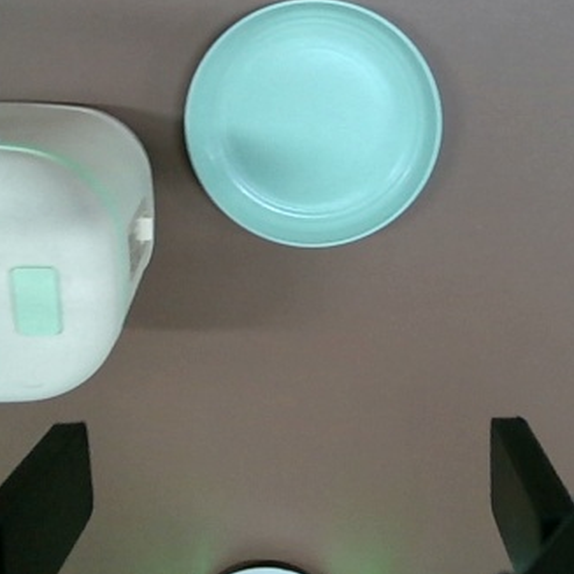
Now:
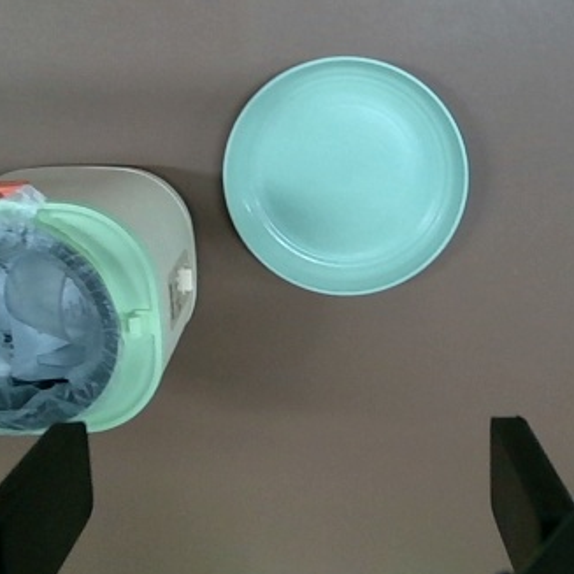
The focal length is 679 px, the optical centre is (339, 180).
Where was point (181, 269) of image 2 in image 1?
[140, 218]
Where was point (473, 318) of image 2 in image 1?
[435, 272]
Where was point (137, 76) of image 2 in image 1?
[93, 7]
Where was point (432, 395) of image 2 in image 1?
[390, 347]
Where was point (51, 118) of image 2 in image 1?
out of view
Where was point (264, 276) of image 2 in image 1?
[224, 225]
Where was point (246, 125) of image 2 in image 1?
[211, 66]
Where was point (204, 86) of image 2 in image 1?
[166, 22]
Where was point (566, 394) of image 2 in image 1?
[520, 347]
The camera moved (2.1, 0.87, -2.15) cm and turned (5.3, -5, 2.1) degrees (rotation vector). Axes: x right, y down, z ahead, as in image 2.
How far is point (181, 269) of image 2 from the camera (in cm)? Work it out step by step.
In image 1: (140, 218)
Lens distortion: small
Corrected for the turn = (140, 218) rotated by (-5.3, 5, -2.1) degrees = (204, 286)
Disparity in x = 204 - 181 = 23 px
Pixels from centre = 204 - 339 = -135 px
Depth = (focal length * move right - pixels from centre * move ahead) / disparity = (679 * 2.1 - (-135) * (-2.15)) / 23 = (1425.9 - 290.25) / 23 = 1135.65 / 23 = 49.4 cm
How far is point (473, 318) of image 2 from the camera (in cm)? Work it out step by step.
In image 1: (435, 272)
Lens distortion: small
Corrected for the turn = (435, 272) rotated by (-5.3, 5, -2.1) degrees = (503, 334)
Disparity in x = 503 - 473 = 30 px
Pixels from centre = 503 - 339 = 164 px
Depth = (focal length * move right - pixels from centre * move ahead) / disparity = (679 * 2.1 - 164 * (-2.15)) / 30 = (1425.9 - (-352.6)) / 30 = 1778.5 / 30 = 59.3 cm
